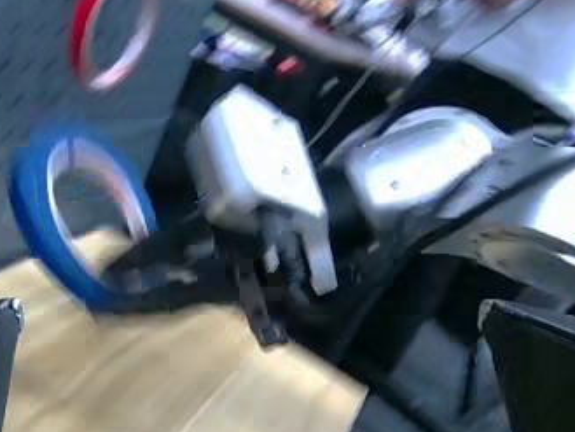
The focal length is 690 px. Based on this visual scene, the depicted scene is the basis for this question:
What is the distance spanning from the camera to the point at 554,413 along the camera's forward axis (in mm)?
90

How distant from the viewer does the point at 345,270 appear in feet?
1.085

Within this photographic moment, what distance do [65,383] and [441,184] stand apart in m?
0.257

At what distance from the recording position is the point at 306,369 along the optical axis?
57.7 cm

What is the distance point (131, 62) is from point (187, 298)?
22.7 centimetres

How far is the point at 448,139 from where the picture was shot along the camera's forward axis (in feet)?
1.148

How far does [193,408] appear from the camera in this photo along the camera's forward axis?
457 mm

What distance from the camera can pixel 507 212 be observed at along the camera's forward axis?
0.325m

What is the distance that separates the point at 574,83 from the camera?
1268 mm

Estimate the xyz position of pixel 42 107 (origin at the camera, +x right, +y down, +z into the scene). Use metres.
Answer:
(-0.166, -0.074, 0.459)

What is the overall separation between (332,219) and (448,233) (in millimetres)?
55

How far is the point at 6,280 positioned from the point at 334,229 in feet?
0.932

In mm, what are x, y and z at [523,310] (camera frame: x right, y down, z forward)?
(34, 14, 105)

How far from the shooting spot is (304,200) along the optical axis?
0.292 meters

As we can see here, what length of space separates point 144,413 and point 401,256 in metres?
0.199

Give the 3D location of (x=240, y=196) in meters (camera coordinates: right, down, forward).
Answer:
(-0.019, -0.007, 0.268)

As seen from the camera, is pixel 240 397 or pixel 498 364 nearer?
pixel 498 364

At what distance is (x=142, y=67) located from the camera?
0.570 m

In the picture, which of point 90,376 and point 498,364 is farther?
point 90,376
